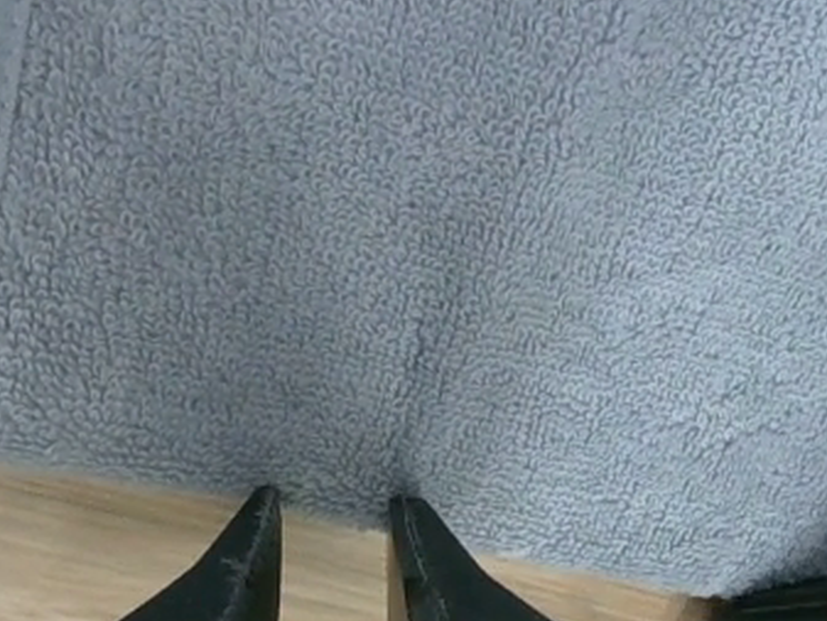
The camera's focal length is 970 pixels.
Along the approach direction, how far is the grey towel at column 639, row 182 past the fingertips? 1.1 in
How far does the grey towel at column 639, row 182 sit to either side of the jaws? 1.7 in to the right
